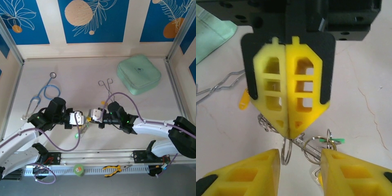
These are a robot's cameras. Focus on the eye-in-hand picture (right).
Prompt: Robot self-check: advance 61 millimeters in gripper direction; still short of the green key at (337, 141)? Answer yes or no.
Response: yes

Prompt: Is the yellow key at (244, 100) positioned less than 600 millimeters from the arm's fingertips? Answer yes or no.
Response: yes

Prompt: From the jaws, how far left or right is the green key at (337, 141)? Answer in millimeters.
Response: right by 55 millimeters

